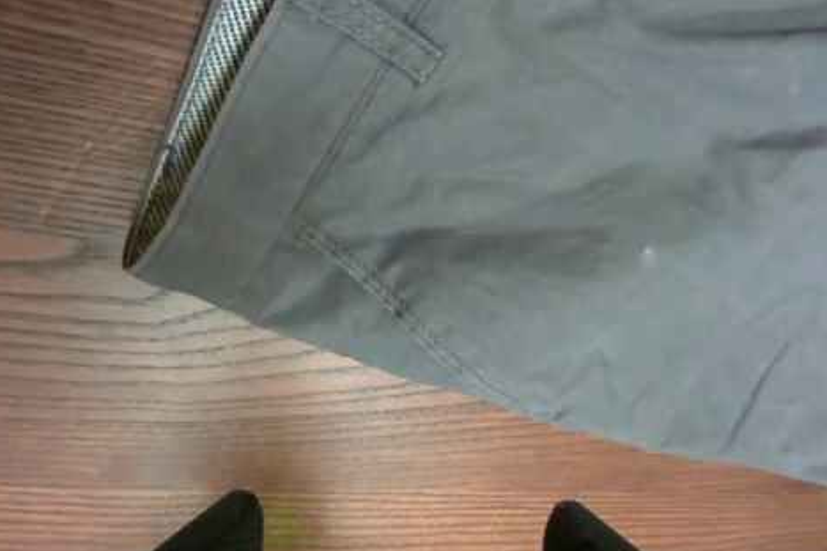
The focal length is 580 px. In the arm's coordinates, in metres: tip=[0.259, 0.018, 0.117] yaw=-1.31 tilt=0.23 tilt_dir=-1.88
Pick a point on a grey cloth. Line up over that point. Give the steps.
Grey cloth: at (595, 208)
Spot straight below the gripper: (333, 214)
Offset right in the picture: about 0.100 m
Offset up in the picture: about -0.005 m
Picture right, in the arm's axes = (cos(yaw), sin(yaw)) = (cos(-1.31), sin(-1.31)) = (0.258, -0.966)
Picture up, in the arm's axes = (-sin(yaw), cos(yaw)) = (0.966, 0.258)
Move = offset right * picture right + offset up * picture up = 0.100 * (0.258, -0.966) + (-0.005) * (0.966, 0.258) = (0.021, -0.098) m
New position = tip + move = (0.259, 0.018) + (0.021, -0.098) = (0.280, -0.080) m
Distance to move = sqrt(0.021^2 + (-0.098)^2) = 0.100 m
Lined up already (within 0.02 m)? 0.100 >= 0.02, so no
